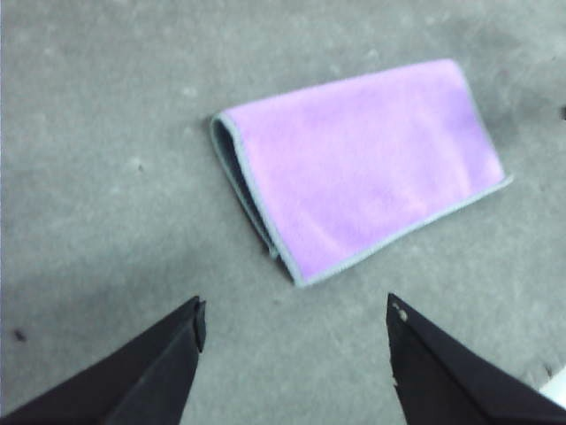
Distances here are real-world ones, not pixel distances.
direct distance point (208,359)–point (232,262): 60 mm.
cloth in frame: True.
point (134,245) distance from lens: 244 mm.
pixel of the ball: Not in the image.
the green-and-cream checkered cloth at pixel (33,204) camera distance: No green-and-cream checkered cloth visible.
